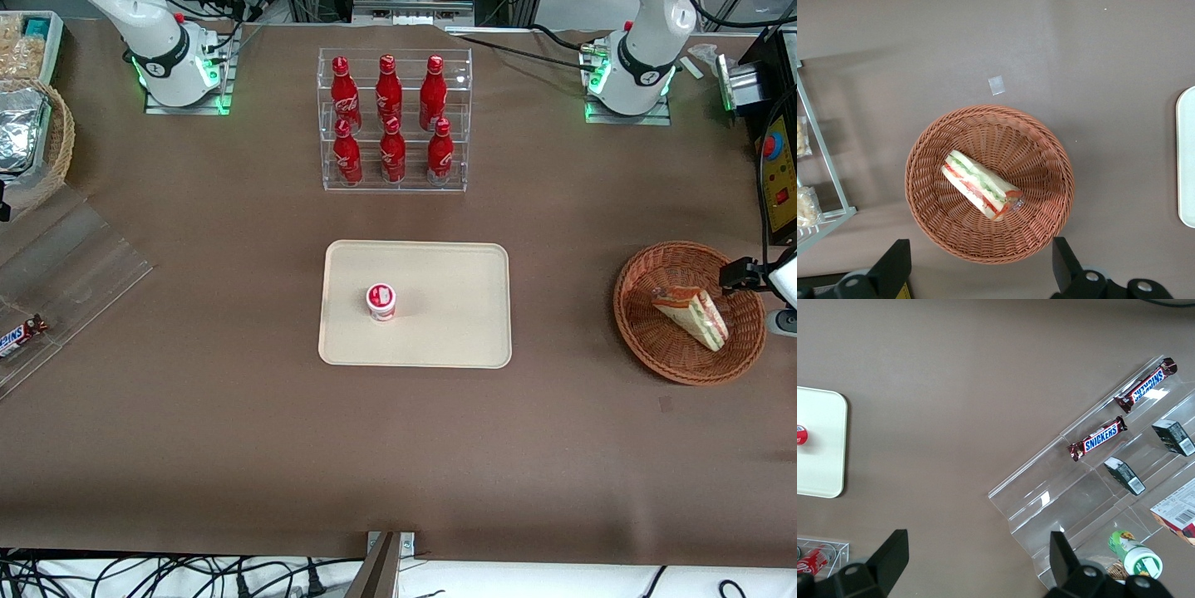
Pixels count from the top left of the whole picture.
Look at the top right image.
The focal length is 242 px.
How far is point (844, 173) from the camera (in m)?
0.500
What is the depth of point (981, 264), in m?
0.523
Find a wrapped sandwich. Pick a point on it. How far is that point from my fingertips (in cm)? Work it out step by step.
Where the fingertips would meet: pixel (979, 230), depth: about 16.3 cm
Wrapped sandwich: pixel (981, 186), depth: about 37.2 cm
Forward = object depth - fingertip depth = 37.2 - 16.3 = 20.9 cm
Right of the fingertips: about -1.3 cm
Down from the fingertips: about -0.2 cm
Distance = sqrt(forward^2 + right^2 + down^2) = sqrt(20.9^2 + (-1.3)^2 + (-0.2)^2) = 20.9 cm
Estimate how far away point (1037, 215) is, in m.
0.464
